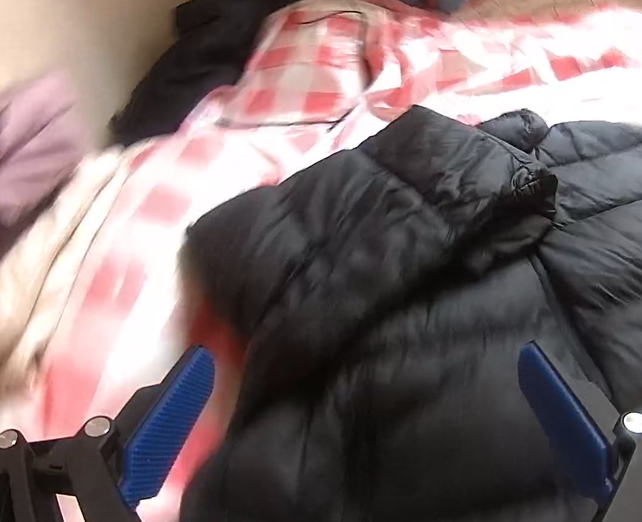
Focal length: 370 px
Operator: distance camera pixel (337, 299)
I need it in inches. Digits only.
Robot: 9.1
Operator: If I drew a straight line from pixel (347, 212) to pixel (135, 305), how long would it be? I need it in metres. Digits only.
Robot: 0.194
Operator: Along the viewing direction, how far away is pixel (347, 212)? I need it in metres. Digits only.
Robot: 0.268
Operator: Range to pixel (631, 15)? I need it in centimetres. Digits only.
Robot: 45.5
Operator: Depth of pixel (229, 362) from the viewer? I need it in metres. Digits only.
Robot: 0.289
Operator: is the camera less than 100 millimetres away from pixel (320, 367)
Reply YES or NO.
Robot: NO
